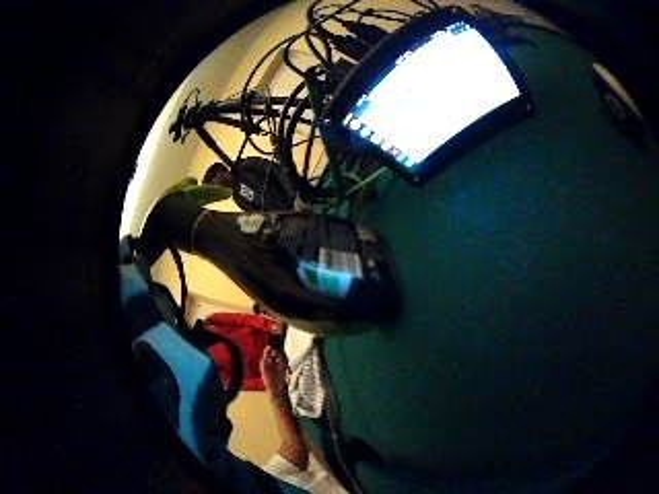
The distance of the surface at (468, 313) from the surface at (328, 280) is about 9 cm.
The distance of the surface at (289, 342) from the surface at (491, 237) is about 49 cm.
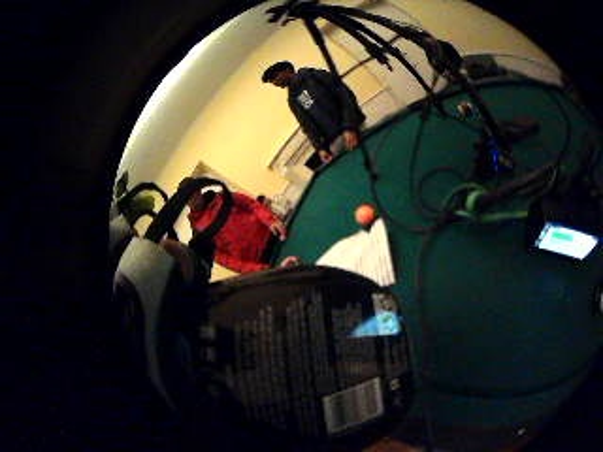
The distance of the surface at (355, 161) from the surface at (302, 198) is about 57 cm.
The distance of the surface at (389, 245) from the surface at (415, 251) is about 8 cm.
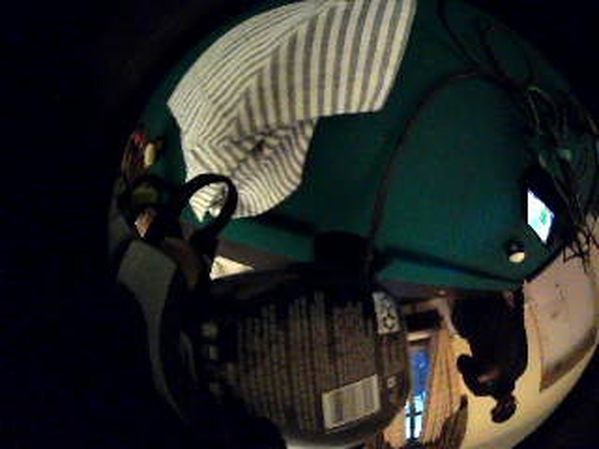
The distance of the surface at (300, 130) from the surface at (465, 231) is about 28 cm.
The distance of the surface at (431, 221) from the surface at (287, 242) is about 22 cm.
